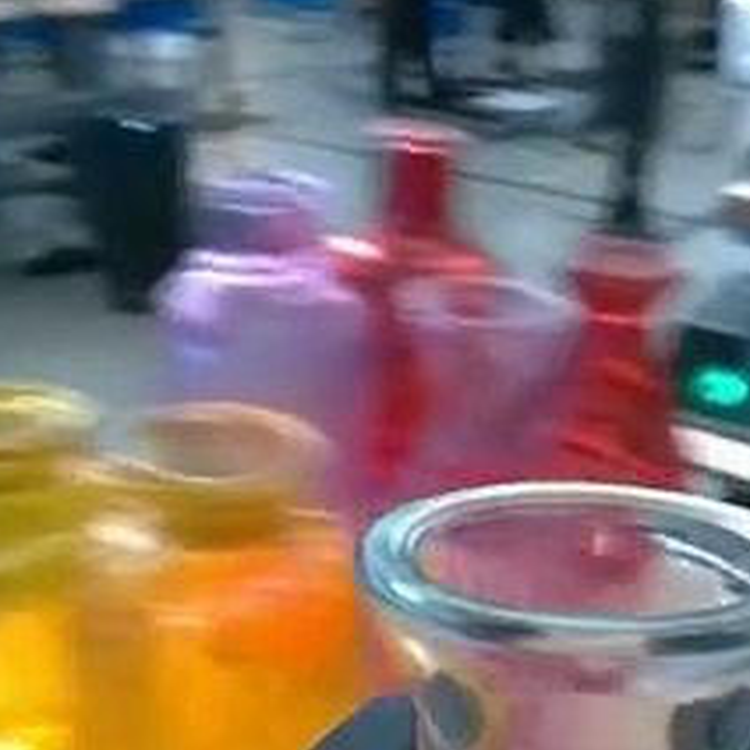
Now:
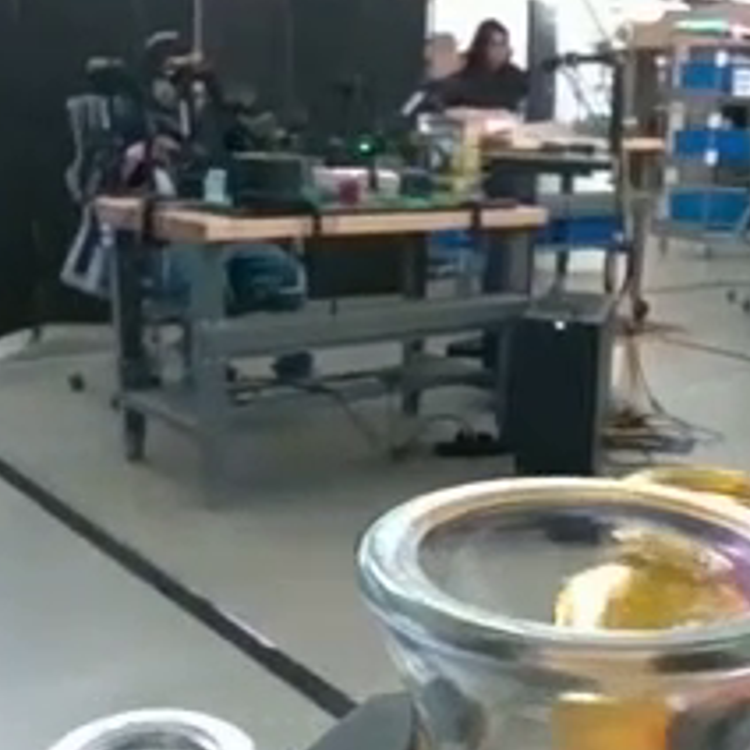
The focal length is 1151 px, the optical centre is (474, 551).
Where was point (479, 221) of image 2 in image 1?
[35, 7]
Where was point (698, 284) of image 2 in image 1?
[295, 69]
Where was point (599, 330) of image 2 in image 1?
[183, 130]
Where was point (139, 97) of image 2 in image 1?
out of view
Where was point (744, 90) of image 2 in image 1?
out of view
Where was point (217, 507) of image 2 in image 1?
out of view
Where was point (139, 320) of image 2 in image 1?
out of view
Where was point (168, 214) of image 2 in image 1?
out of view
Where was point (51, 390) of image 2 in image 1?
out of view
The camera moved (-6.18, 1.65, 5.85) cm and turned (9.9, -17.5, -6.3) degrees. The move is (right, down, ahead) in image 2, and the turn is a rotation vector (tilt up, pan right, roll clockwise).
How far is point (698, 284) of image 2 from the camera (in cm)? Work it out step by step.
Same point in image 1: (295, 69)
Lens distortion: small
Without the rotation = (295, 69) rotated by (-9.9, 17.5, 6.3) degrees = (691, 291)
Parallax in x = 691 - 698 = -7 px, too small to triangulate
Estimated depth ≈ 608.9 cm
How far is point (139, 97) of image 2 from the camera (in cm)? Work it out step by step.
Same point in image 1: out of view, so can't triangulate
Estimated depth ≈ 342.5 cm
